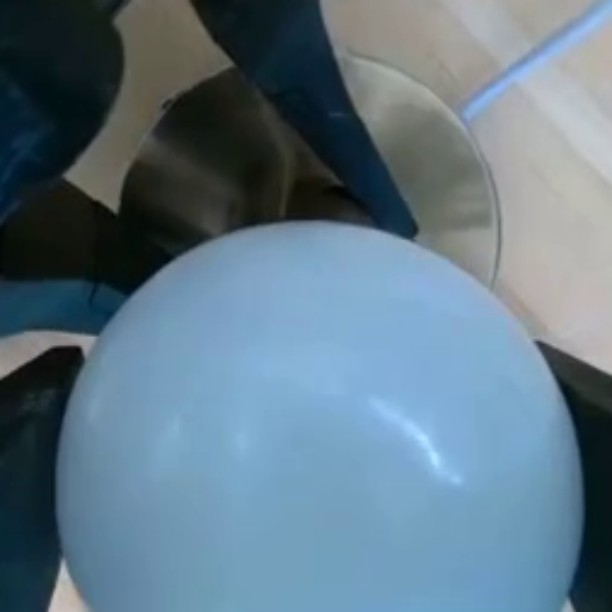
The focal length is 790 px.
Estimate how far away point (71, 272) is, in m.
0.141
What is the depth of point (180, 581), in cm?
7.5
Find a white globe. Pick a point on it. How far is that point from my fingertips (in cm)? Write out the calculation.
Where the fingertips would meet: pixel (310, 384), depth ≈ 10.9 cm
White globe: pixel (320, 468), depth ≈ 7.4 cm
Ahead = object depth - fingertip depth = 7.4 - 10.9 = -3.5 cm
Right of the fingertips ≈ -0.2 cm
Down from the fingertips ≈ 0.2 cm
Total distance = sqrt(ahead^2 + right^2 + down^2) = sqrt((-3.5)^2 + (-0.2)^2 + 0.2^2) = 3.5 cm
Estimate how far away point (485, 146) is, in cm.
19.8
